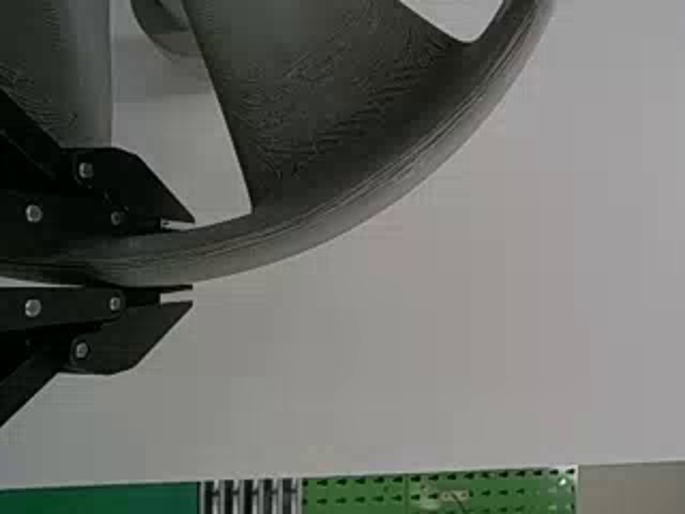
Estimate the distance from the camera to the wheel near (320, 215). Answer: The wheel near (320, 215) appears at a camera distance of 0.12 m.
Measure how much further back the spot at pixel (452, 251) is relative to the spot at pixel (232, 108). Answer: Depth-wise, the spot at pixel (452, 251) exceeds the spot at pixel (232, 108) by 0.19 m.
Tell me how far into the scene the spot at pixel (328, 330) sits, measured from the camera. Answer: The camera sees the spot at pixel (328, 330) at a depth of 0.32 m.
